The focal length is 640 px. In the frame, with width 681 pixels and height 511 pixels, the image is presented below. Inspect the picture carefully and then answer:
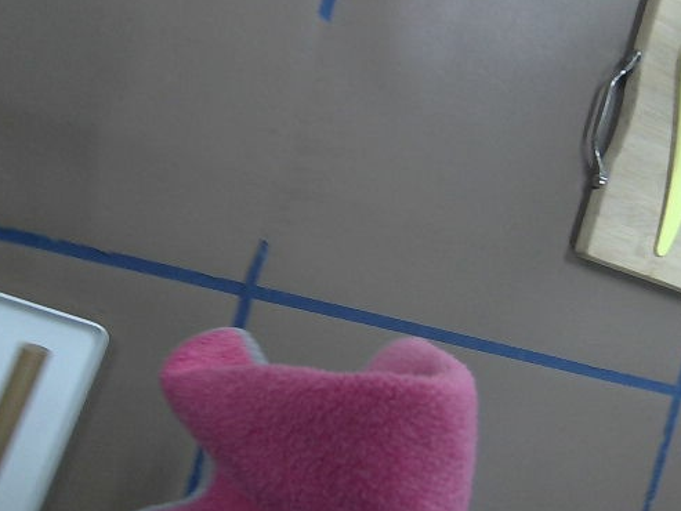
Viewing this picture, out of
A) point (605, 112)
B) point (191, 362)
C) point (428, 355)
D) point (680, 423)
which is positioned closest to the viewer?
point (428, 355)

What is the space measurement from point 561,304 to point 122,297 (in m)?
0.346

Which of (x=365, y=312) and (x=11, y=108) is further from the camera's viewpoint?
(x=365, y=312)

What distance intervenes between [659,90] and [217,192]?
371 millimetres

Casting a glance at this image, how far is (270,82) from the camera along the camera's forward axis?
461 millimetres

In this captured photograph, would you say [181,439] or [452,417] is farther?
[181,439]

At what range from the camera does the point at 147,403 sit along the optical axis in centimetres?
45.1

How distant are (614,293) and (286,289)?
0.285 m

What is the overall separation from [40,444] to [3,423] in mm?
117

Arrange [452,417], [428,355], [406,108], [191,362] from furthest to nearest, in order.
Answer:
[406,108]
[191,362]
[428,355]
[452,417]

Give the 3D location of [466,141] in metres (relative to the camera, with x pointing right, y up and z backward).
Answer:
(0.099, 0.089, -0.503)

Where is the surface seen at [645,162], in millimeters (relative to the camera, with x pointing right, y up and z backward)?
(254, 78, -529)

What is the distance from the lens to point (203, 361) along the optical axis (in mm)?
217

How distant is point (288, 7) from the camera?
18.16 inches

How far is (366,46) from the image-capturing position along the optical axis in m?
0.478

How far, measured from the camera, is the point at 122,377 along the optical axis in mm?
446

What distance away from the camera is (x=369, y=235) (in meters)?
0.487

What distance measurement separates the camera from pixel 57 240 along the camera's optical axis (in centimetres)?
43.1

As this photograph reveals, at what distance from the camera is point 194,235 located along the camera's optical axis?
0.453 meters

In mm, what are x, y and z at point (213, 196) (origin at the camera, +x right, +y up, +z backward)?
(-89, 41, -455)

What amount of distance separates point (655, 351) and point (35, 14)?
552 millimetres

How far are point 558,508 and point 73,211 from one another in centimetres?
45.4

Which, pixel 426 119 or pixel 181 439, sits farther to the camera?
pixel 426 119
